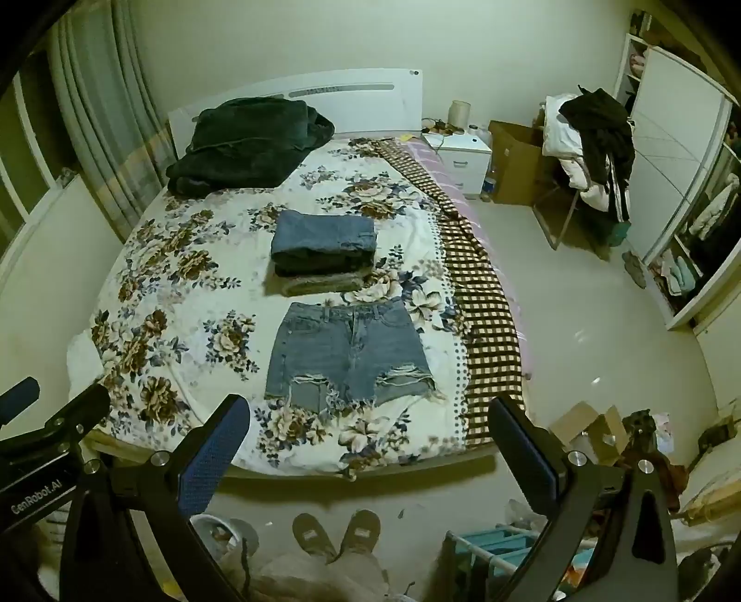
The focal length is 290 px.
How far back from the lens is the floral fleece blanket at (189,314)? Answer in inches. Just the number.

35.9

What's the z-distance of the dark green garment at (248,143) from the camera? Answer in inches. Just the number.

51.4

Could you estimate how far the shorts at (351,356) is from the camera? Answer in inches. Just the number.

32.5

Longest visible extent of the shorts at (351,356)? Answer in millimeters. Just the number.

460

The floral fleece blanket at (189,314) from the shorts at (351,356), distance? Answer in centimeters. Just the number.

63.6

